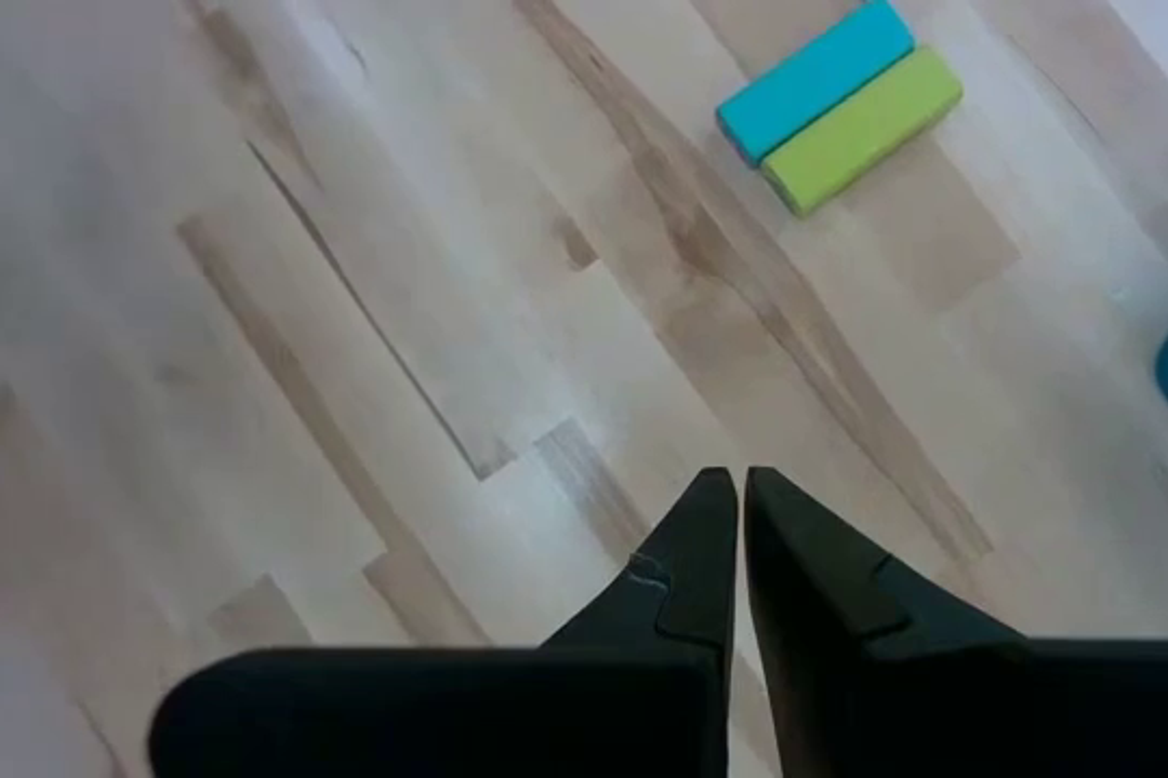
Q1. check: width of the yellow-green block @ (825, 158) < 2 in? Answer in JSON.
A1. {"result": true}

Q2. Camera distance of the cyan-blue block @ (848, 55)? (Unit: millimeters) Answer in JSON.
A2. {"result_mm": 260}

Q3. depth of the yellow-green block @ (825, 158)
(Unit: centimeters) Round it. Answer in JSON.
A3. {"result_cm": 26}

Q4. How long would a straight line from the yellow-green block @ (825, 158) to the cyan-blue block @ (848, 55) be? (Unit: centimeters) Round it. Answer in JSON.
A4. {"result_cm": 4}

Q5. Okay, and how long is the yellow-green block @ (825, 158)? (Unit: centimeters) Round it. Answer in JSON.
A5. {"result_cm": 8}

